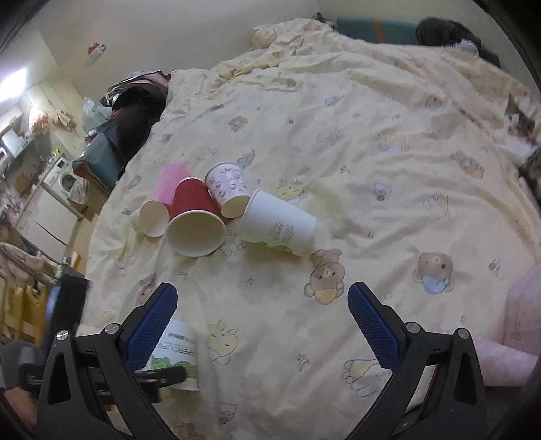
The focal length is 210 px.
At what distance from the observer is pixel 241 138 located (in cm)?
45.4

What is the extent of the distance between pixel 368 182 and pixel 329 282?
0.159 m

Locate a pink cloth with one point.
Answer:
(521, 325)

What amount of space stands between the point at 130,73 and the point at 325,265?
181.7cm

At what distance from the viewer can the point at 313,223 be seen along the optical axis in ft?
0.786

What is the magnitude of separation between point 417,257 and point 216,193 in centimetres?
29.2

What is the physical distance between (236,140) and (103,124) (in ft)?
2.222

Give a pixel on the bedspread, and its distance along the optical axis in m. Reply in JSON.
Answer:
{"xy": [372, 152], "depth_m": 0.297}

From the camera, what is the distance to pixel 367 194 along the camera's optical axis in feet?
0.874

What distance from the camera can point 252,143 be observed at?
1.406 ft

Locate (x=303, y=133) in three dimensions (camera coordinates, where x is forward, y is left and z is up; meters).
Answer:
(0.378, -0.082, 0.180)

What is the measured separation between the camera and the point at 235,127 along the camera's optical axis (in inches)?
19.48

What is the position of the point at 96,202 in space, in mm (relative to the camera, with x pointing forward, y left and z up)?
(794, 828, 110)

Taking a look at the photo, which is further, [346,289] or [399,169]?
[399,169]

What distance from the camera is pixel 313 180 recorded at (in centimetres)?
31.9

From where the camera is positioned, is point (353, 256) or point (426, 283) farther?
point (353, 256)

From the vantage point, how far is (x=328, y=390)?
0.147 metres

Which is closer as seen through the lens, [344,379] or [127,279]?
[344,379]

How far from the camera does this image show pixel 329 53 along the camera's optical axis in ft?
1.947
